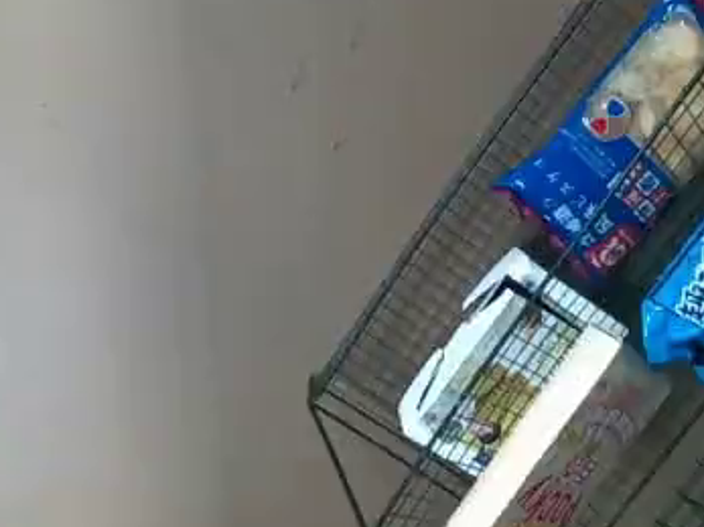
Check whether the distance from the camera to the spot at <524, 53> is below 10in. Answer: no
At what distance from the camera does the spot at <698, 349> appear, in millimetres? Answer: 426mm
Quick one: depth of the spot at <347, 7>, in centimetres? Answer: 59.1cm
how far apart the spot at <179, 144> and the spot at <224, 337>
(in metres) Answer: 0.153m
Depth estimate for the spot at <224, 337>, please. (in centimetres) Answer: 62.0cm
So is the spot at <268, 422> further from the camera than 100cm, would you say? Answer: no
